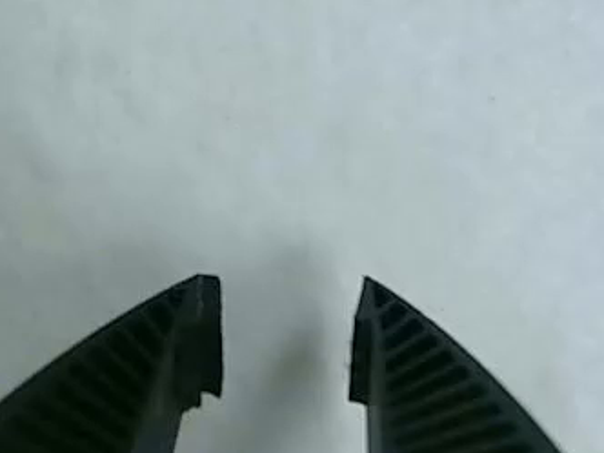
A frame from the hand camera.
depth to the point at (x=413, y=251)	6 inches
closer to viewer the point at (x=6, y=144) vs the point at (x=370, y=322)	the point at (x=370, y=322)
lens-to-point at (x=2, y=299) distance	5 inches
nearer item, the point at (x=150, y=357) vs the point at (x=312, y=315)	the point at (x=150, y=357)
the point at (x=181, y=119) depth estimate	6 inches
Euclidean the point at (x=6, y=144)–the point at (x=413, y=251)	3 inches
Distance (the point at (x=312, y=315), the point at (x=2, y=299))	2 inches
